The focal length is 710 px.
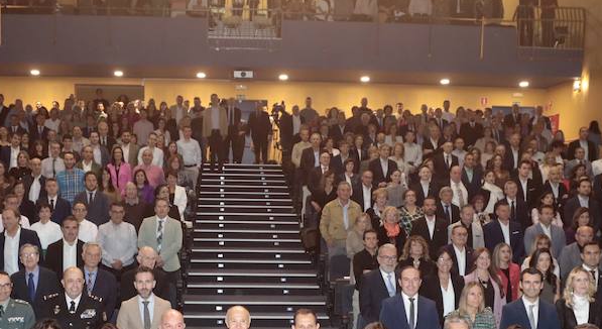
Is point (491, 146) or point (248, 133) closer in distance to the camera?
point (491, 146)

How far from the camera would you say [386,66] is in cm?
1758

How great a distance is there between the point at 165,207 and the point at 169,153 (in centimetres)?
319

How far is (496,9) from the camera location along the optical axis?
1829 centimetres

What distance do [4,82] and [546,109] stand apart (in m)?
15.6

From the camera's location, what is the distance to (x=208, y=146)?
591 inches

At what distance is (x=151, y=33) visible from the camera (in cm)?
1717

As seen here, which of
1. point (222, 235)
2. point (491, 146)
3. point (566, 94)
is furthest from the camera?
point (566, 94)

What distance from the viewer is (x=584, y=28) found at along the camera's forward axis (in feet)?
56.7

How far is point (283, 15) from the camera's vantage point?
1761 cm

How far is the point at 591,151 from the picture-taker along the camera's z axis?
14.3 metres

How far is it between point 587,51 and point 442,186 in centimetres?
908

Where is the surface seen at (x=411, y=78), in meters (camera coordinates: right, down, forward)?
(3.07, -2.39, 20.03)

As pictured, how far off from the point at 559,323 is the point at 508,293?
50.2 inches

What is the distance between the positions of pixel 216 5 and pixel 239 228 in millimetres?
8103

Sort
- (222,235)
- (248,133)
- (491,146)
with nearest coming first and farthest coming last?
1. (222,235)
2. (491,146)
3. (248,133)

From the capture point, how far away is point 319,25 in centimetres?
1743

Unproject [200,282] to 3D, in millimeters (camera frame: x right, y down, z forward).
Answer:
(-1361, 1582, 9432)

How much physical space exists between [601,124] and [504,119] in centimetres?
271

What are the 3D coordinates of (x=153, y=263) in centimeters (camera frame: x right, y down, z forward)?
(-142, 96, 676)

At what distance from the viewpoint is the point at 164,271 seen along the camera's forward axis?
7.79 metres

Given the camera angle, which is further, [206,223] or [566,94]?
[566,94]

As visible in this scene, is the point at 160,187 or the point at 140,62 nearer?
the point at 160,187
